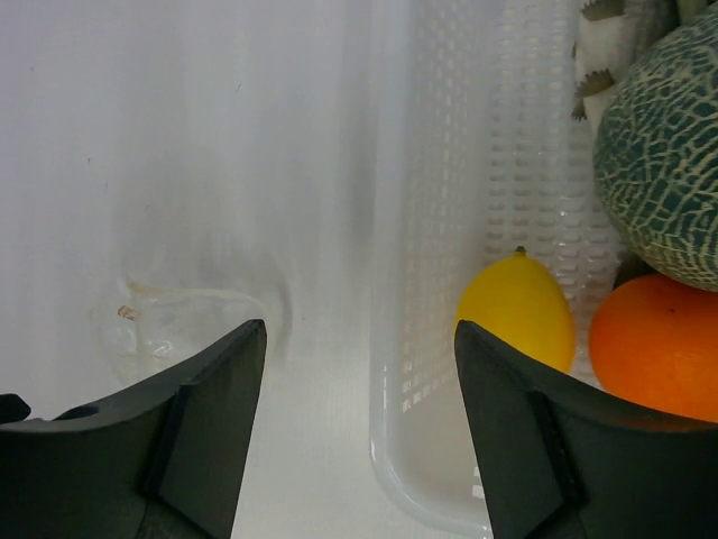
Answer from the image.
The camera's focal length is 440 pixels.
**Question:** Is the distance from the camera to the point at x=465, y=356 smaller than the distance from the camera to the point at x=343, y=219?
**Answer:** Yes

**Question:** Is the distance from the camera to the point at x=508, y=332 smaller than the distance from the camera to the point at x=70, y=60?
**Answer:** Yes

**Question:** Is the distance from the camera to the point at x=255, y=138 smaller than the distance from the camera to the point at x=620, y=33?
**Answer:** No

